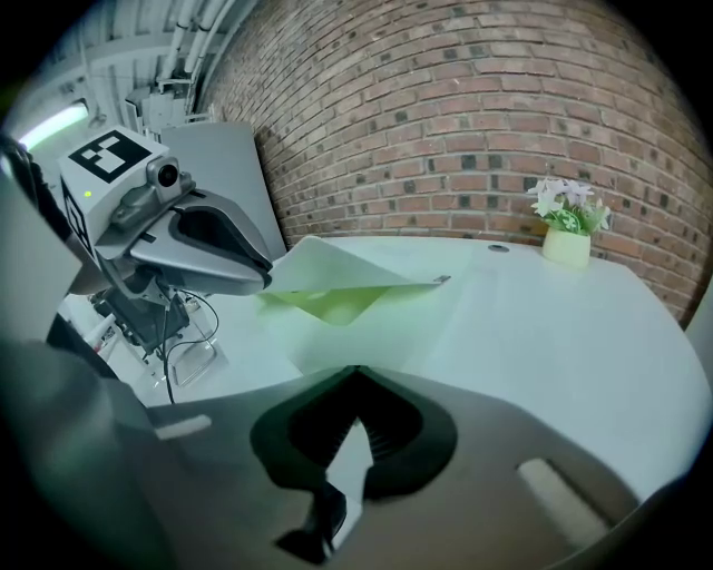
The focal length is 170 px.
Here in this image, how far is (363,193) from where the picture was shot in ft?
1.995

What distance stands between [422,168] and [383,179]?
0.143 metres

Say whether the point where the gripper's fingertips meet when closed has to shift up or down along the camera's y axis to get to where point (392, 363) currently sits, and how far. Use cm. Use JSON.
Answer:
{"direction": "down", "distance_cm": 3.6}

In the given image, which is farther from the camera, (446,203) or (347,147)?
(347,147)

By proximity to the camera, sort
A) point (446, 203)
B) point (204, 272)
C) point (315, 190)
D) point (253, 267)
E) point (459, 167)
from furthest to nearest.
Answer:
point (315, 190) → point (446, 203) → point (459, 167) → point (253, 267) → point (204, 272)

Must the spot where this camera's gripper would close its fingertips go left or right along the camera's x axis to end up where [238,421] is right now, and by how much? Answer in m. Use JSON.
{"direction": "left", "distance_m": 0.036}

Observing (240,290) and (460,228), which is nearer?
(240,290)

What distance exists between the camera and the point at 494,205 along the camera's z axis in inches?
15.06

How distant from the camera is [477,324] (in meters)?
0.196

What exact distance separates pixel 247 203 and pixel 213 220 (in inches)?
34.37

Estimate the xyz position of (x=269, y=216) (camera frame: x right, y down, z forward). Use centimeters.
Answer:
(-49.8, -39.5, 87.7)

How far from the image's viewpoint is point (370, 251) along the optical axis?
0.517 meters

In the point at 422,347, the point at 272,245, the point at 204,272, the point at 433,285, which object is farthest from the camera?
the point at 272,245

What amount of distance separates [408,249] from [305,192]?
619 mm

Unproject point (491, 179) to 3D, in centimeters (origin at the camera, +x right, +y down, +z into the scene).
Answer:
(38.4, -29.6, 35.1)

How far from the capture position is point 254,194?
77.6 centimetres

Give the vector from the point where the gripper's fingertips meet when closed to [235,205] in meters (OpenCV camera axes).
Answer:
(-0.104, -0.127, 0.023)

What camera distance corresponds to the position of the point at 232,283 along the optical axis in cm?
9.7

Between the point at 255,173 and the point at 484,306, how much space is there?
3.659ft

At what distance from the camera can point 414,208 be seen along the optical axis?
0.531 metres

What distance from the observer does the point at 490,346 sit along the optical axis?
0.533 ft

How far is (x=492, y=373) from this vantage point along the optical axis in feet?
0.447

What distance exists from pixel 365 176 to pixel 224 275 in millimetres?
631

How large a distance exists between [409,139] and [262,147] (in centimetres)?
87.8

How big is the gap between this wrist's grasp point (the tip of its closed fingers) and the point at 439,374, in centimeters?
11.4

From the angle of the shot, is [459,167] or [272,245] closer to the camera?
[459,167]

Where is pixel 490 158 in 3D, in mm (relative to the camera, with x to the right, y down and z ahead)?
(372, -347, 323)
